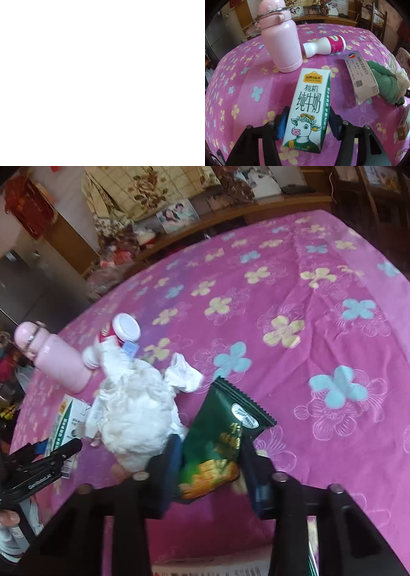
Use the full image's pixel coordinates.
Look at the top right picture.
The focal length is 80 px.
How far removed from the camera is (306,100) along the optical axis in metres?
0.099

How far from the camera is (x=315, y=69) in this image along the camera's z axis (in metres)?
0.121

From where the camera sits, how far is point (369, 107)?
0.115m

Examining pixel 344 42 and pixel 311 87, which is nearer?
pixel 311 87

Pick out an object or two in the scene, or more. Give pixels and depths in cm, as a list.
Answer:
- flat white box [360, 75]: 12.1 cm
- pink flowered tablecloth [243, 82]: 18.1 cm
- pink thermos [280, 42]: 10.9 cm

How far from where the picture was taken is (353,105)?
12.3 centimetres

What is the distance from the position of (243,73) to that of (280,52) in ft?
0.634

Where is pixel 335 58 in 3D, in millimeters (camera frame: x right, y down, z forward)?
(73, -77, 187)

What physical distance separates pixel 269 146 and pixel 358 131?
86mm

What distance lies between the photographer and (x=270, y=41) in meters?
0.105

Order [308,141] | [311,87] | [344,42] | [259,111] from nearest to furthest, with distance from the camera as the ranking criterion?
[308,141]
[311,87]
[259,111]
[344,42]

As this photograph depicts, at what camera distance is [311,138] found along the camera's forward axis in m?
0.075

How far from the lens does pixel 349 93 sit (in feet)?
0.444

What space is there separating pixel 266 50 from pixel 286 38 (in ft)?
0.655

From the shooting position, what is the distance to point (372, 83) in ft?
0.322

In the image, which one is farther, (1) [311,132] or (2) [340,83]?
(2) [340,83]

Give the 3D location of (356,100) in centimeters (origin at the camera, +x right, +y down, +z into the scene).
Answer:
(8.8, 2.3, 12.0)

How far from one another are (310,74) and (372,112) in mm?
140
